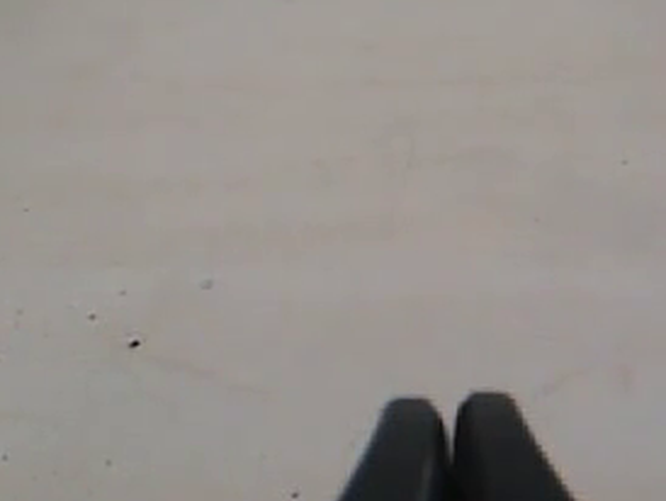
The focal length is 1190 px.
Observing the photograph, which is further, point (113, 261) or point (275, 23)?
point (275, 23)

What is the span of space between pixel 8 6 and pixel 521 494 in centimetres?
52.4

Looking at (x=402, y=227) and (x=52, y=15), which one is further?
(x=52, y=15)

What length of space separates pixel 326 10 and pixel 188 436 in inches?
9.32

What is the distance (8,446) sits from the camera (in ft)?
1.199

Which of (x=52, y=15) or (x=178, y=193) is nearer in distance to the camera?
(x=178, y=193)

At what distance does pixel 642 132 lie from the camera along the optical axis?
0.424m

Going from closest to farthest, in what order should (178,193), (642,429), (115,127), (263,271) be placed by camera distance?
(642,429) → (263,271) → (178,193) → (115,127)

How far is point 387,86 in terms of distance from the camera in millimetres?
474

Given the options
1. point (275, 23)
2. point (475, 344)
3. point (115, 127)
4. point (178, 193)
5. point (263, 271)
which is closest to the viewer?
point (475, 344)

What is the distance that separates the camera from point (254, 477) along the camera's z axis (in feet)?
1.113

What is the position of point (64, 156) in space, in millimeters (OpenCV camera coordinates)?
(-102, -36, 473)

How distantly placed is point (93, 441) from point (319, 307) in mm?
78

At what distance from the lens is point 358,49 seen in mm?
498

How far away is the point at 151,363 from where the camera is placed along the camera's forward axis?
1.245 ft

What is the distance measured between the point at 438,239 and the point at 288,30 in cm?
16.1

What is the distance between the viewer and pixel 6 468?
359 mm

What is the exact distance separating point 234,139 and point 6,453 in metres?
0.151

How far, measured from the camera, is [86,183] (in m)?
0.456

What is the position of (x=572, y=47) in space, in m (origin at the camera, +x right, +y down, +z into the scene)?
(0.096, -0.082, 0.473)

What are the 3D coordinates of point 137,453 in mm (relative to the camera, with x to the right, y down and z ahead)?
(-55, 57, 354)

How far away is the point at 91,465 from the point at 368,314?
9.1 cm

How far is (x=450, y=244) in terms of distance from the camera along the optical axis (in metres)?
0.396
